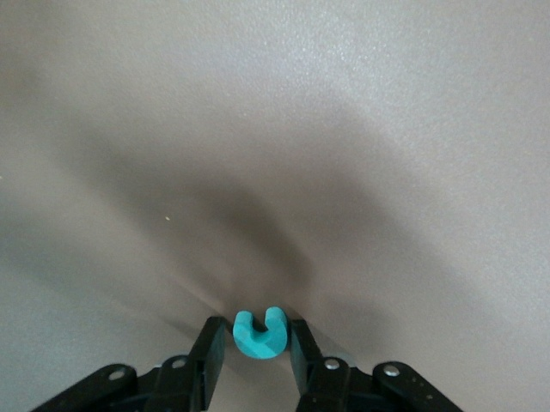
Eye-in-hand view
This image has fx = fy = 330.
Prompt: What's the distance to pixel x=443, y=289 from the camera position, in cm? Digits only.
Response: 14.3

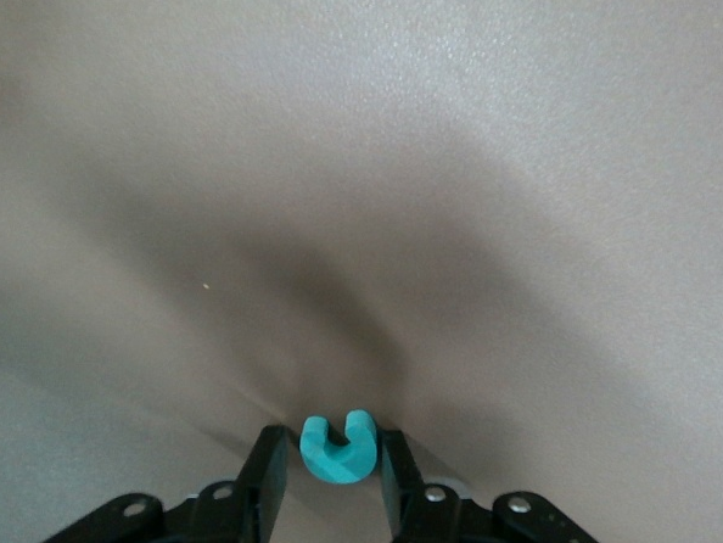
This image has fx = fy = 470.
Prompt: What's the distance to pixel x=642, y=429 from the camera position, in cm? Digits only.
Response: 14.6

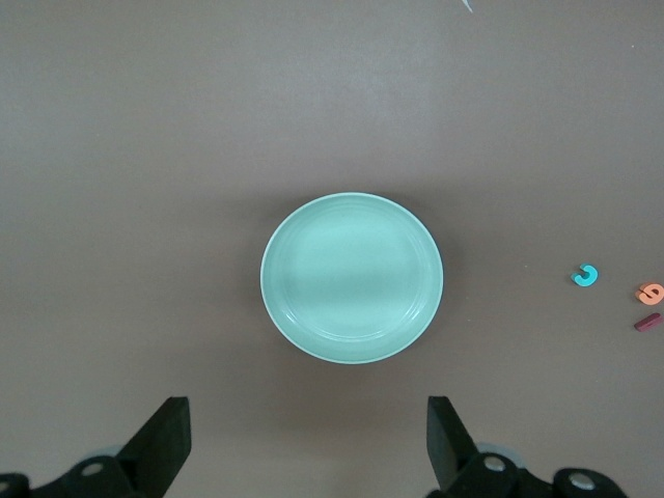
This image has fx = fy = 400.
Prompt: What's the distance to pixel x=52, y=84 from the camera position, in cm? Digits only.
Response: 41.2

